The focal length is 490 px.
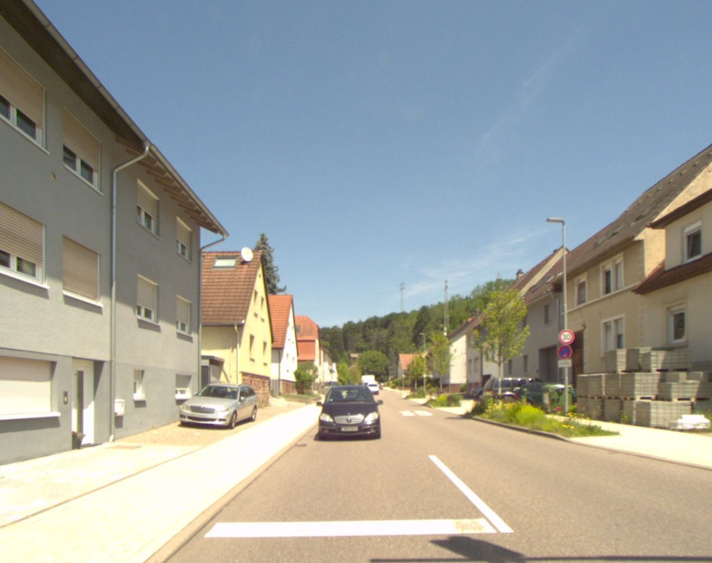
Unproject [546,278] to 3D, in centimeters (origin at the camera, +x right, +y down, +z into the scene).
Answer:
(1475, 8, 3996)

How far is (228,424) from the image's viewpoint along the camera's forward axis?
15.1 m

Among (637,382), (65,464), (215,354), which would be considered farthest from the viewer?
(215,354)

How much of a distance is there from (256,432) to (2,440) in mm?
8476

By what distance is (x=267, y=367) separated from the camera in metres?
31.6

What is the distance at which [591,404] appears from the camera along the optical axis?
714 inches

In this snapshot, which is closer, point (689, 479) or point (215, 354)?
point (689, 479)

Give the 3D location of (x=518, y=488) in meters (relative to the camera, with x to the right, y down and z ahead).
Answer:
(2.55, 3.24, 7.36)

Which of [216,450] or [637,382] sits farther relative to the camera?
[637,382]

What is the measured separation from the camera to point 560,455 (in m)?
10.7

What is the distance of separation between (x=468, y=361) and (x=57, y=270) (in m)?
48.6

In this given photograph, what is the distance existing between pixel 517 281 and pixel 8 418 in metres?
50.7

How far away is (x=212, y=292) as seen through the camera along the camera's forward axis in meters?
28.1

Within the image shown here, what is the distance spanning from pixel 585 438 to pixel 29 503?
12.4 m

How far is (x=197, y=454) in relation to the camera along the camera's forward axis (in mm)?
10997

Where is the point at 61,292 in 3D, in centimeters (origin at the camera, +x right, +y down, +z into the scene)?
(-638, 27, 1066)

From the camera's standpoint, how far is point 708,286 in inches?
687

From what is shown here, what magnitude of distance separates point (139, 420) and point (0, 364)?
17.7ft

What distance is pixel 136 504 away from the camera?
20.7 feet

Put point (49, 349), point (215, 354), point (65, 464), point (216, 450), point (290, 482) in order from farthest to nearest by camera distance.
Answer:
1. point (215, 354)
2. point (216, 450)
3. point (49, 349)
4. point (65, 464)
5. point (290, 482)

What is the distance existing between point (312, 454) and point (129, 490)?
519cm

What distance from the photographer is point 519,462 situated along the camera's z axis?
9791 mm

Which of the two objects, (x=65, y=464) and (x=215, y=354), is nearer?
(x=65, y=464)
